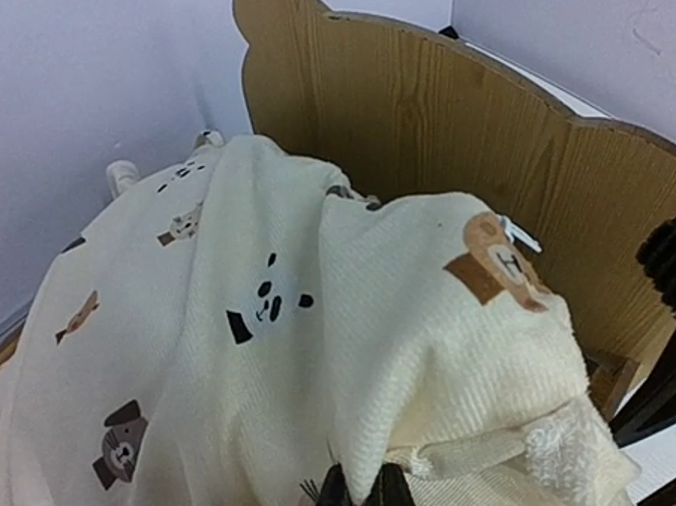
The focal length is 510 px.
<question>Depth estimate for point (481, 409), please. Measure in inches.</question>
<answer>approx. 3.2 in</answer>
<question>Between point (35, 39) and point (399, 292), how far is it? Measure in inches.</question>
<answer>approx. 16.5 in</answer>
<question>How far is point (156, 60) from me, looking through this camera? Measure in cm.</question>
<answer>approx. 45.5 cm</answer>
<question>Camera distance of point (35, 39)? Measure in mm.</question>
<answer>approx. 356 mm</answer>
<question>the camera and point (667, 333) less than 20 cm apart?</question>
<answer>no</answer>
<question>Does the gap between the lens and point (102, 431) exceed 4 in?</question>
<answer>yes</answer>
